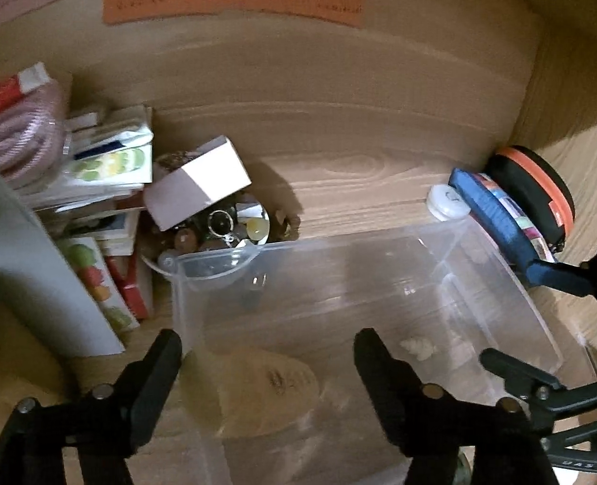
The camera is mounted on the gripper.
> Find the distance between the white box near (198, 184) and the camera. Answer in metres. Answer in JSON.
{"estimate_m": 0.183}
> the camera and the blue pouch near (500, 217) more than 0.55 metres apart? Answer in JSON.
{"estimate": false}
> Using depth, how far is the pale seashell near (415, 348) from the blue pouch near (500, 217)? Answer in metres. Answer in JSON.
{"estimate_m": 0.216}
